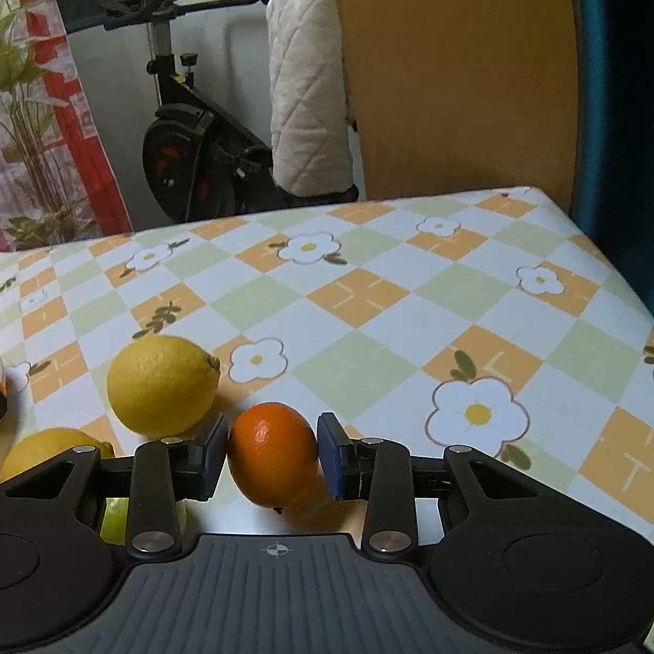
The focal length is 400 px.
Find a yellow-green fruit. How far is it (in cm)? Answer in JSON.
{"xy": [162, 381], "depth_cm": 19.7}
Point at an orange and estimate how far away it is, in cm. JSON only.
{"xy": [271, 440], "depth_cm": 13.3}
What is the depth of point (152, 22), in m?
0.913
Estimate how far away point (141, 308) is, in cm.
34.6
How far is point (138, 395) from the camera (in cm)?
19.6
